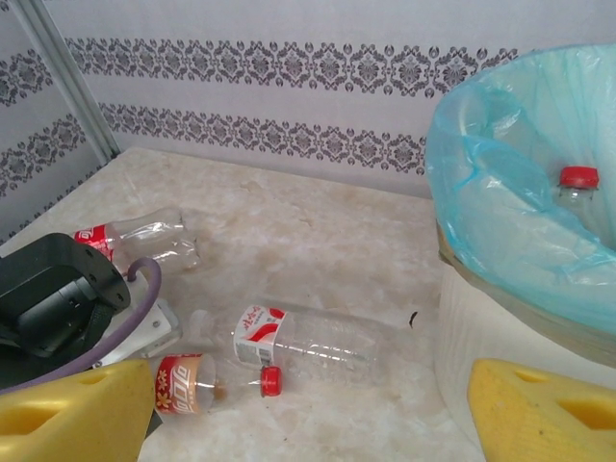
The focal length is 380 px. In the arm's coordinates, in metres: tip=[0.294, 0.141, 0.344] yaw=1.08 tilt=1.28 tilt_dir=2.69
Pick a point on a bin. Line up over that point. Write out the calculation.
Bin: pixel (481, 193)
Where the gripper would land: below the image
Gap right in the image ≈ 0.084 m
Gap up in the image ≈ 0.112 m
Image right, in the arm's axes = (cos(yaw), sin(yaw)) = (cos(1.08), sin(1.08)) = (0.471, 0.882)
Image up, in the arm's axes = (-sin(yaw), cos(yaw)) = (-0.882, 0.471)
Move = gap right × image right + gap up × image up = 0.084 × (0.471, 0.882) + 0.112 × (-0.882, 0.471) = (-0.059, 0.127) m
Target = tip + move = (0.294, 0.141) + (-0.059, 0.127) = (0.235, 0.268) m
Distance to move = √((-0.059)² + 0.127²) = 0.140 m
Lined up to begin with (within 0.02 m)? 0.140 ≥ 0.02, so no
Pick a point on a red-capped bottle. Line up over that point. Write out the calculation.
Red-capped bottle: pixel (577, 183)
Where the gripper would land: below the image
Gap right in the image ≈ 0.230 m
Gap up in the image ≈ 0.238 m
Image right, in the arm's axes = (cos(yaw), sin(yaw)) = (cos(1.08), sin(1.08)) = (0.471, 0.882)
Image up, in the arm's axes = (-sin(yaw), cos(yaw)) = (-0.882, 0.471)
Move = gap right × image right + gap up × image up = 0.230 × (0.471, 0.882) + 0.238 × (-0.882, 0.471) = (-0.102, 0.315) m
Target = tip + move = (0.294, 0.141) + (-0.102, 0.315) = (0.192, 0.456) m
Distance to move = √((-0.102)² + 0.315²) = 0.331 m
Lined up to begin with (within 0.02 m)? 0.331 ≥ 0.02, so no
